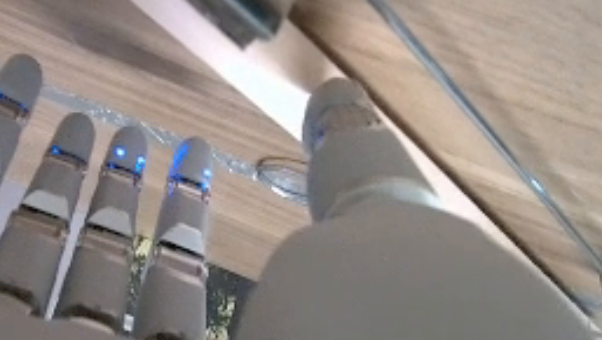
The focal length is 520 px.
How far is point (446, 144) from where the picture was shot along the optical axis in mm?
195

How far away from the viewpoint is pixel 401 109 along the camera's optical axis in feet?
0.591

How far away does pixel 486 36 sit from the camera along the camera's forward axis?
0.148 m

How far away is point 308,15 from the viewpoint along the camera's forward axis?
14.9 centimetres

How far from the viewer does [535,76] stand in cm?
15.9

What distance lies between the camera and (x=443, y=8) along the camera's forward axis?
0.465 ft

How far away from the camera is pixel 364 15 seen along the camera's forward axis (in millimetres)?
146

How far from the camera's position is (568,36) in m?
0.144

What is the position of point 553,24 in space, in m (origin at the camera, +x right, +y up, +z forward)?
(0.053, 0.030, 0.142)

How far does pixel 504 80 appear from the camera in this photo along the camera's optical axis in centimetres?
16.2

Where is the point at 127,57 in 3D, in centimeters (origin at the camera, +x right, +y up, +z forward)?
(-6.5, 4.0, 18.9)

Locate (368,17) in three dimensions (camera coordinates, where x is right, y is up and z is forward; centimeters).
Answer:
(1.5, 3.6, 14.6)
